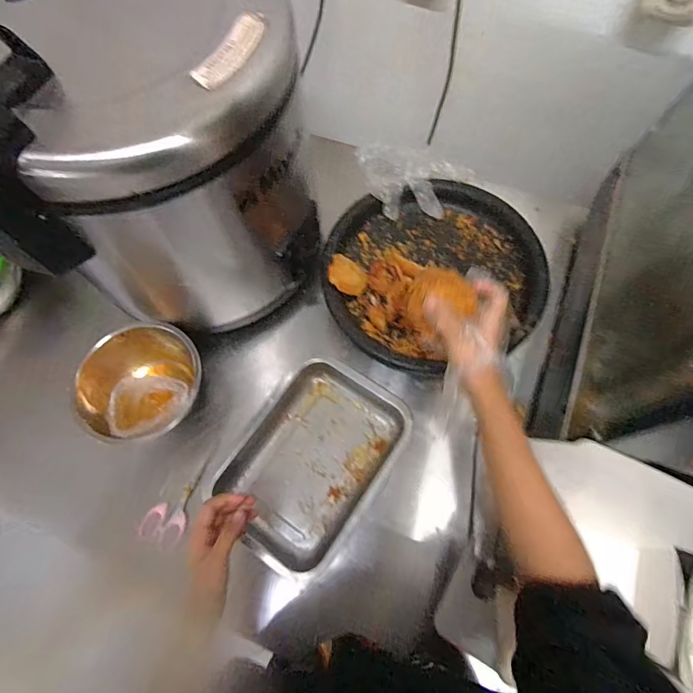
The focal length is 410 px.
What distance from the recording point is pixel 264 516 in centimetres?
55.9

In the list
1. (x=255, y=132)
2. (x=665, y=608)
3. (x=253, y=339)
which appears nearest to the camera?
(x=255, y=132)

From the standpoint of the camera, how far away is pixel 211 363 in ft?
2.148

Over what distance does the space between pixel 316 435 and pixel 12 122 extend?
1.538 ft

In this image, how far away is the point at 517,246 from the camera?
645 millimetres

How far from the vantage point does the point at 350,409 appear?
606 millimetres

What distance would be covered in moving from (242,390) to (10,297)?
0.395 m

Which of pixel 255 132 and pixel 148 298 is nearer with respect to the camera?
pixel 255 132

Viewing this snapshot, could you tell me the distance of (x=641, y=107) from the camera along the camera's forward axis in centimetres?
62.5

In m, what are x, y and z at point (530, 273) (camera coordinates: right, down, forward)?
(0.279, -0.111, 0.624)

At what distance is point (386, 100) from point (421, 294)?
2.088 feet

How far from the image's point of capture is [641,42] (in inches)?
23.55

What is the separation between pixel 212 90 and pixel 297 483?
0.470 meters

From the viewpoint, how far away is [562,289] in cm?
68.6

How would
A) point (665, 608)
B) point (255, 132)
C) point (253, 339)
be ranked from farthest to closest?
point (253, 339) > point (665, 608) > point (255, 132)

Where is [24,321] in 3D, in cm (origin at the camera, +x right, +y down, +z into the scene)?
(-56.6, -4.4, 72.4)

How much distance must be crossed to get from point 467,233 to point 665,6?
1.266 feet

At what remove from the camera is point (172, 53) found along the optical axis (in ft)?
1.671

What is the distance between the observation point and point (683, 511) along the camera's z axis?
1.544 feet

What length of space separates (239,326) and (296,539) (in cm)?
31.8

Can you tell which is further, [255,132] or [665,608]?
[665,608]

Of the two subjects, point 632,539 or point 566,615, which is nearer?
point 566,615

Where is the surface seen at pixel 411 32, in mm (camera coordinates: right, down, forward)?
(125, -602, 788)
